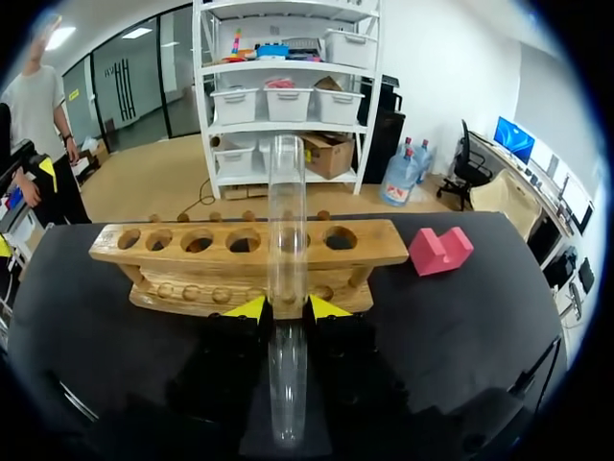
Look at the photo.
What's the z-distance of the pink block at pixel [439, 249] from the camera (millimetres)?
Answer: 180 millimetres.
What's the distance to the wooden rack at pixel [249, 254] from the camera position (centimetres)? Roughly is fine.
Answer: 11 centimetres.
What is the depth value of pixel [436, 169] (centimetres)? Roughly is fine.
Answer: 206 centimetres.
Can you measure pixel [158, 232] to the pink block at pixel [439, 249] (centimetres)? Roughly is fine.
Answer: 26 centimetres.
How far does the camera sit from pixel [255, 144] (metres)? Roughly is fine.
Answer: 1.39 metres.
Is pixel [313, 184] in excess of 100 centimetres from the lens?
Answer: Yes.
